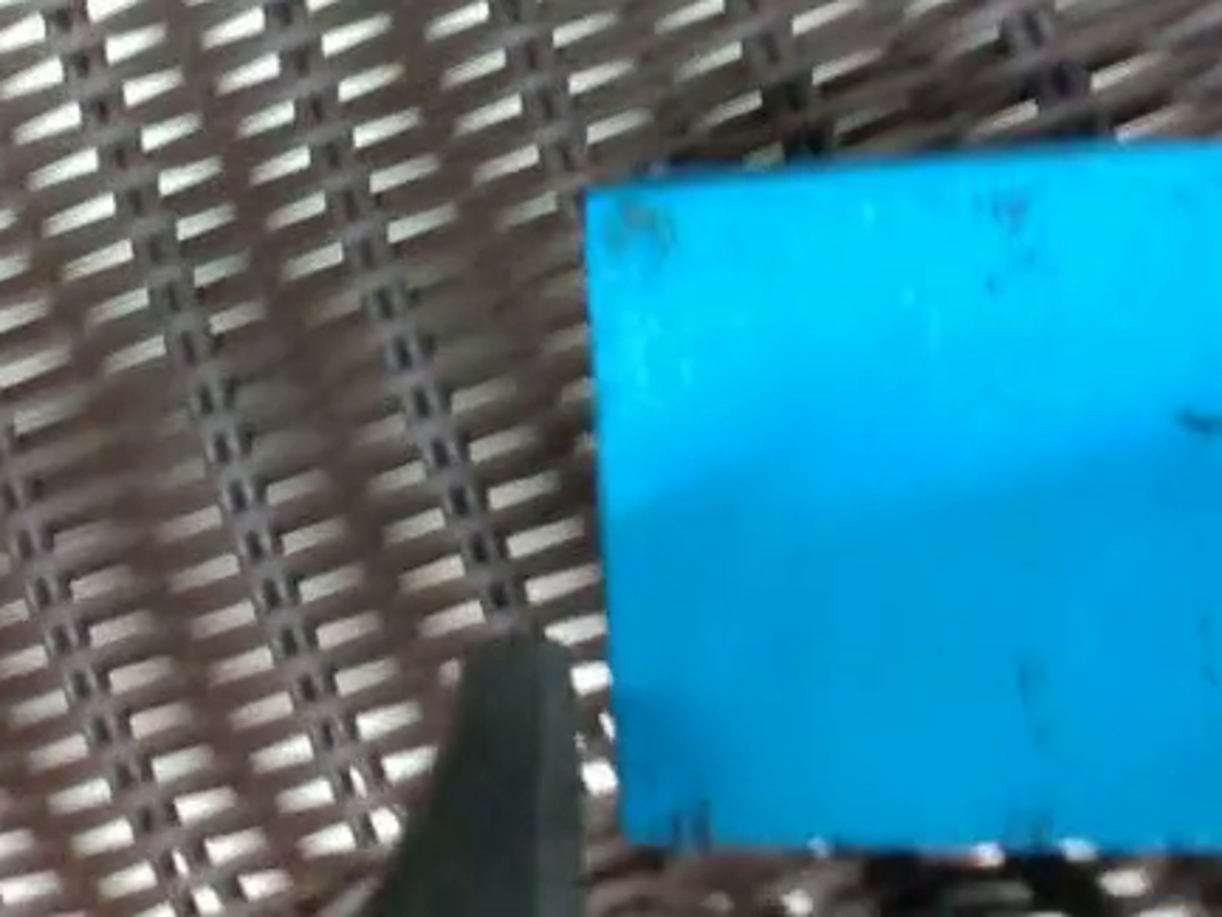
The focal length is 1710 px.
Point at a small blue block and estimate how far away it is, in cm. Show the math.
Pixel: (958, 500)
Opposite edges: (951, 159), (951, 845)
Apparent span = 845 - 159 = 686 px
True span ~ 4.8 cm
Distance from the camera = focal length * true span / apparent span = 1710 * 4.8 / 686 = 12.0 cm
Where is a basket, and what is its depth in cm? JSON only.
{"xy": [100, 26], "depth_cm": 19.0}
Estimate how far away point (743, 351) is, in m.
0.124
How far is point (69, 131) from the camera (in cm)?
19.1
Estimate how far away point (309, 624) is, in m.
0.187
